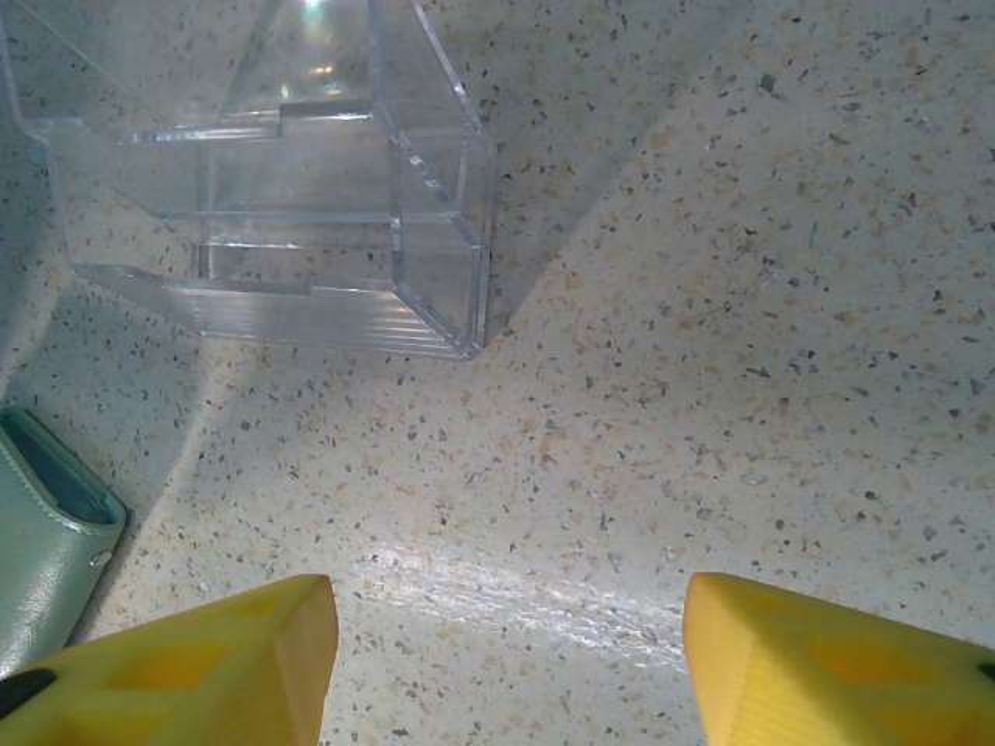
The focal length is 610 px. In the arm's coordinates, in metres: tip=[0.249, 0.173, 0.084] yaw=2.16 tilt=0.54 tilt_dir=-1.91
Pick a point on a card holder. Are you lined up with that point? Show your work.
Card holder: at (64, 519)
Going straight down, the gripper lands at: (601, 497)
Offset right in the picture ≈ -0.194 m
Offset up in the picture ≈ -0.020 m
Picture right, in the arm's axes = (cos(yaw), sin(yaw)) = (cos(2.16), sin(2.16)) = (-0.556, 0.831)
Picture up, in the arm's axes = (-sin(yaw), cos(yaw)) = (-0.831, -0.556)
Move = offset right · picture right + offset up · picture up = -0.194 · (-0.556, 0.831) + (-0.020) · (-0.831, -0.556) = (0.124, -0.150) m
Target = tip + move = (0.249, 0.173) + (0.124, -0.150) = (0.373, 0.023) m
Distance to move = √(0.124² + (-0.150)²) = 0.195 m
Lined up (within 0.02 m)? 0.195 ≥ 0.02, so no
